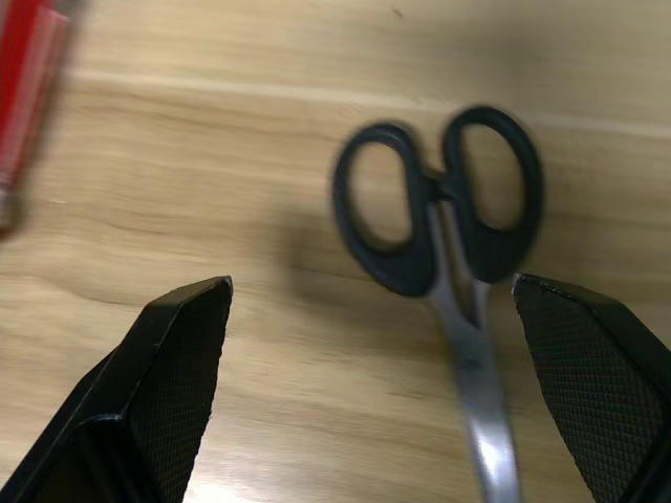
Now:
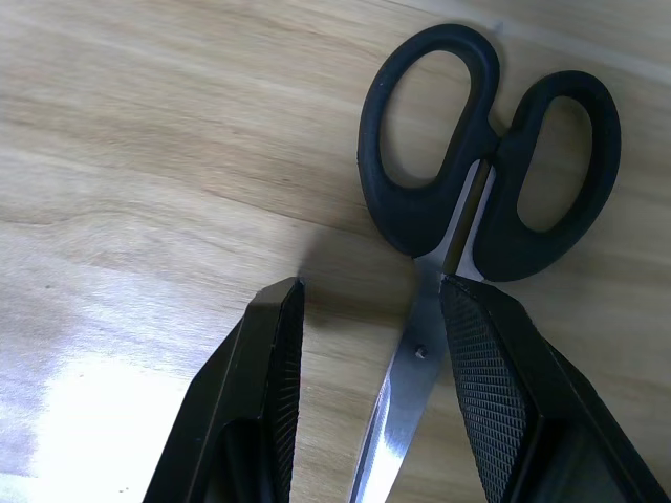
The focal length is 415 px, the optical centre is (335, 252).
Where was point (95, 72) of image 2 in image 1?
[203, 190]
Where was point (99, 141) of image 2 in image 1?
[206, 239]
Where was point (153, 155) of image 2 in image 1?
[247, 245]
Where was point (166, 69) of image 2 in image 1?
[253, 181]
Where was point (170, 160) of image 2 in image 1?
[260, 247]
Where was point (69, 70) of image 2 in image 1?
[185, 191]
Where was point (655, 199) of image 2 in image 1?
[661, 233]
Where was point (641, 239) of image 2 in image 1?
[658, 267]
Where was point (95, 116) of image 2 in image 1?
[203, 221]
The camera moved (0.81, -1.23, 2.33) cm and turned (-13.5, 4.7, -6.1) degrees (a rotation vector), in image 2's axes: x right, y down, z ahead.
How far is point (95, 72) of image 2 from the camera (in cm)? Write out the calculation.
Match in image 1: (203, 190)
Lens distortion: small
Corrected for the turn = (203, 190) rotated by (13.5, -4.7, 6.1) degrees = (167, 63)
Shift in x = 167 - 95 = 72 px
Pixels from centre = 167 - 335 = -168 px
Depth = (focal length * move right - pixels from centre * move ahead) / shift = (415 * 0.81 - (-168) * 2.33) / 72 = (336.15 - (-391.44)) / 72 = 727.59 / 72 = 10.1 cm
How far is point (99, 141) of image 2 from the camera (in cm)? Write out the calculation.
Match in image 1: (206, 239)
Lens distortion: small
Corrected for the turn = (206, 239) rotated by (13.5, -4.7, 6.1) degrees = (169, 120)
Shift in x = 169 - 99 = 70 px
Pixels from centre = 169 - 335 = -166 px
Depth = (focal length * move right - pixels from centre * move ahead) / shift = (415 * 0.81 - (-166) * 2.33) / 70 = (336.15 - (-386.78)) / 70 = 722.93 / 70 = 10.3 cm
